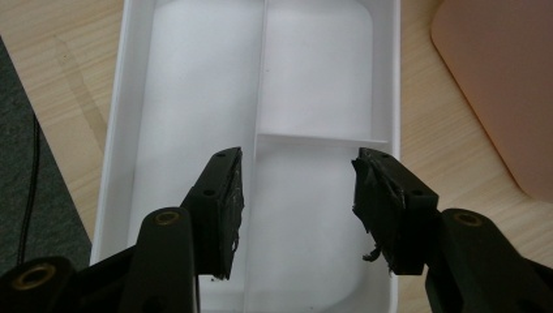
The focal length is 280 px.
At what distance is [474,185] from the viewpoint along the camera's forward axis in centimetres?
18.7

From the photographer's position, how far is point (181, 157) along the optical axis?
7.03 inches

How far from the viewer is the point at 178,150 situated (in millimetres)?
179

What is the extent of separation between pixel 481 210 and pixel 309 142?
4.83 inches

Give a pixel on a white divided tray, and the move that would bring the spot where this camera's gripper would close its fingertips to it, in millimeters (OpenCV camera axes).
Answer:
[261,78], offset (-19, -58, 70)

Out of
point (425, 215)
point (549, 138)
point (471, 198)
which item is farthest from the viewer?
point (471, 198)

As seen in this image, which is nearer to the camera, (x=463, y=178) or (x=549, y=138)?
(x=549, y=138)

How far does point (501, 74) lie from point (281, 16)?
0.137 metres

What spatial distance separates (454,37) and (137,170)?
21.4 cm

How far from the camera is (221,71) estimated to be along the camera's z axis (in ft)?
0.610

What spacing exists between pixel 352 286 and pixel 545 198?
5.03 inches

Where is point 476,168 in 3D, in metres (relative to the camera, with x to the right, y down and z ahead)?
(0.134, 0.008, 0.188)

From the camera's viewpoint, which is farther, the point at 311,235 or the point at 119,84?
the point at 311,235

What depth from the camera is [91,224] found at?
17.3cm

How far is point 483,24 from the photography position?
0.496ft

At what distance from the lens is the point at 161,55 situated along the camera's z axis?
0.607 ft

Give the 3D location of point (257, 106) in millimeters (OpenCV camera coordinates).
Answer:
(-12, -32, 178)

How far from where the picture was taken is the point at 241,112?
0.184 m
